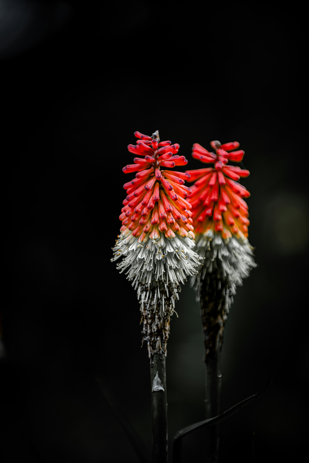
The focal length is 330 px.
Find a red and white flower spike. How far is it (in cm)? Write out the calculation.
Pixel: (155, 234)
Edges: (152, 358), (155, 132)
Size in the image = sqrt((155 - 152)^2 + (358 - 132)^2) = 226 px
True size ≈ 15.5 cm
Depth = focal length * true size / size in the image = 330 * 15.5 / 226 = 22.6 cm
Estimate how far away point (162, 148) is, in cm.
22.4
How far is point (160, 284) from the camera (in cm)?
23.1
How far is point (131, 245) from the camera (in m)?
0.232
